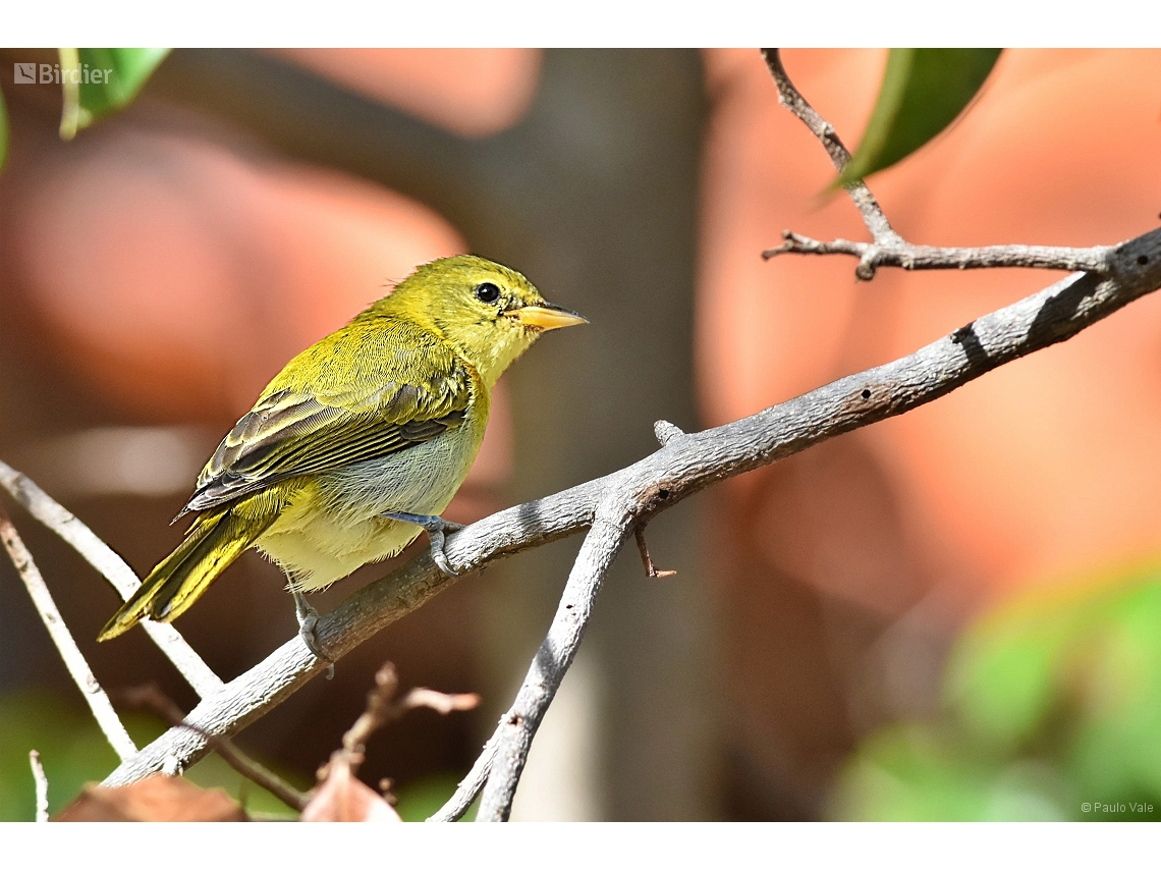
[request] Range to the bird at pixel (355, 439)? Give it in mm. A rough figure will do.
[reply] Around 348 mm.
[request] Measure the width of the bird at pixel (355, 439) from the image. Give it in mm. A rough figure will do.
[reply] Around 56 mm.
